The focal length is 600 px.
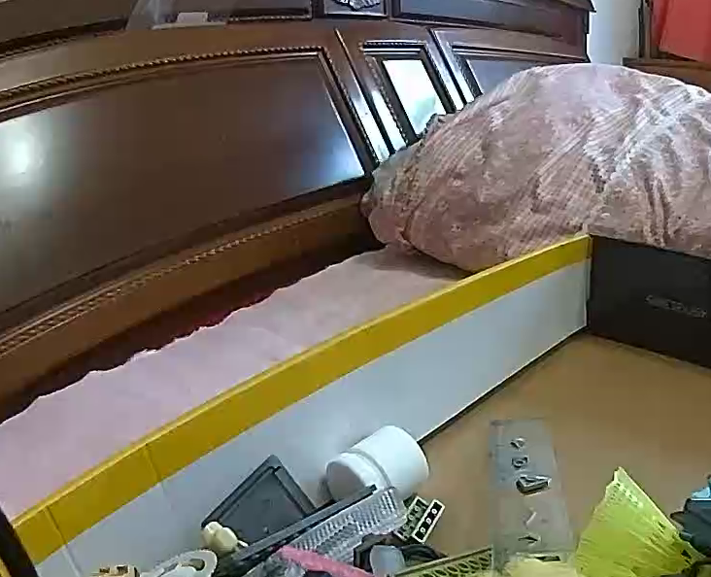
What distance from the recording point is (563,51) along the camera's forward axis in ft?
5.150

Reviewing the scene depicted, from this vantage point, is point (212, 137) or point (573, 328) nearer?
point (573, 328)

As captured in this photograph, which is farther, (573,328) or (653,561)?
(573,328)

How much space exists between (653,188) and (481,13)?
3.056 feet

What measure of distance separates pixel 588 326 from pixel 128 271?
465 mm

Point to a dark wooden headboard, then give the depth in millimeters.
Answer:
(116, 141), 633 millimeters

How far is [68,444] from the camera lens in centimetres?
42.2

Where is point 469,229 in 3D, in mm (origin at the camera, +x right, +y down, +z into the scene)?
(120, -65, 636)

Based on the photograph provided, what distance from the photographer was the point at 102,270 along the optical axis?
58.9 centimetres

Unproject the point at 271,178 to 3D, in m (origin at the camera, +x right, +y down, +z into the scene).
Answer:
(-0.111, -0.143, 0.759)

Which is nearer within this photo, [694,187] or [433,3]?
[694,187]

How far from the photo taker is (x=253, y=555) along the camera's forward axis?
0.714 feet

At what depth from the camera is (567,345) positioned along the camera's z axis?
0.489 m

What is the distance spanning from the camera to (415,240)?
2.254 ft

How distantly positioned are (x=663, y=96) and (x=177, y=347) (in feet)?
2.357

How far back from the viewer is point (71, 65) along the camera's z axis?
61.7cm

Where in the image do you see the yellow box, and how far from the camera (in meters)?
[349, 359], 0.332 meters

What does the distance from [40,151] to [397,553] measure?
1.869 ft

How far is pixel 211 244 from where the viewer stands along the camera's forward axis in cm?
68.2
